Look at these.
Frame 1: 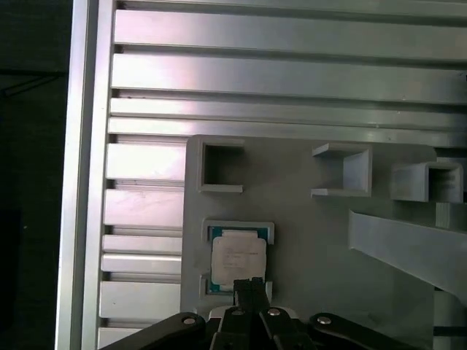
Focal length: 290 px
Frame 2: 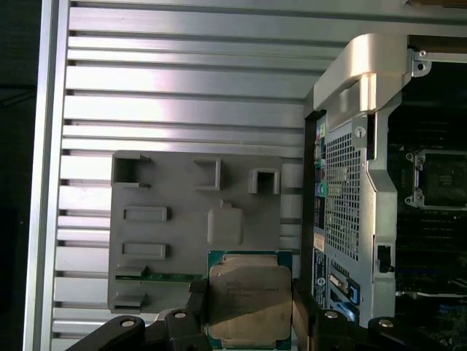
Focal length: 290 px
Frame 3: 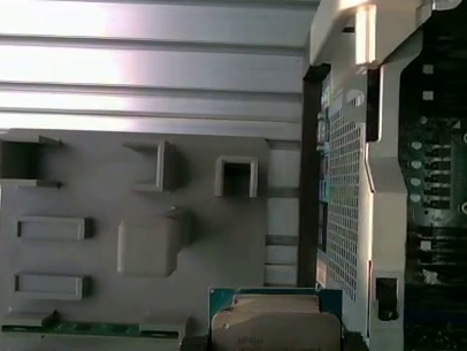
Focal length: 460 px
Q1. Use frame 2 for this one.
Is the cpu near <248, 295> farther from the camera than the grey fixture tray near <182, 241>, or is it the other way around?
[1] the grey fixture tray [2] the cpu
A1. [1]

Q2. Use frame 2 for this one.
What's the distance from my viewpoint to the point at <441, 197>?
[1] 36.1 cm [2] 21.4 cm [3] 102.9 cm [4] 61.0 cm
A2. [1]

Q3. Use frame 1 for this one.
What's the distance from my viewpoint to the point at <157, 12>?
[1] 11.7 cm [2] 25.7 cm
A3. [2]

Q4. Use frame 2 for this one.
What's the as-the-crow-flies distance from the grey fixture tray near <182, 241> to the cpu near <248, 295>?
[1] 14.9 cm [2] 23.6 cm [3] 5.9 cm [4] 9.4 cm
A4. [2]

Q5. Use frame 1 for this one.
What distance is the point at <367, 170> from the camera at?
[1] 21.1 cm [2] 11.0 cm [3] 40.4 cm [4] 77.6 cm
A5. [1]

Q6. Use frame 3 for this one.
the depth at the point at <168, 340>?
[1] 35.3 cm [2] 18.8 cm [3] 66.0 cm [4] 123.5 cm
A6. [1]

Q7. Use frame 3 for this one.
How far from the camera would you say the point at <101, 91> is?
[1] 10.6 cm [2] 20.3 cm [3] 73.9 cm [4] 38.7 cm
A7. [4]

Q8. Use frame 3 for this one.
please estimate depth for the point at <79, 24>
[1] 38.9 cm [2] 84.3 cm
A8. [1]

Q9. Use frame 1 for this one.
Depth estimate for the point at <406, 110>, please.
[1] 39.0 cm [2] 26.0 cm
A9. [2]

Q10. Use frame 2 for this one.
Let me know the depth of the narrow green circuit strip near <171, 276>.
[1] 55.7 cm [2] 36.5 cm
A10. [2]

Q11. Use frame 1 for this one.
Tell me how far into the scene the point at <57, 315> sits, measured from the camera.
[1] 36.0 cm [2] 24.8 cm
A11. [2]

